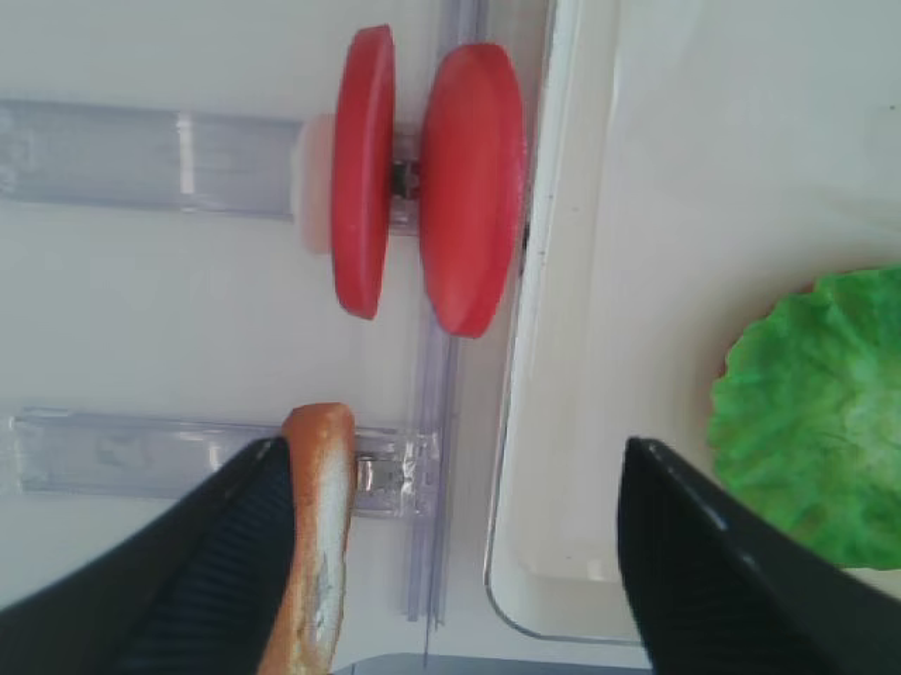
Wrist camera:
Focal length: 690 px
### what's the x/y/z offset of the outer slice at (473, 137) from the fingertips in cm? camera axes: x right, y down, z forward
[0.4, -7.0, 4.8]

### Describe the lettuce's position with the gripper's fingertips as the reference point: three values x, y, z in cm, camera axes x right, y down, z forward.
[12.5, 1.3, 12.7]

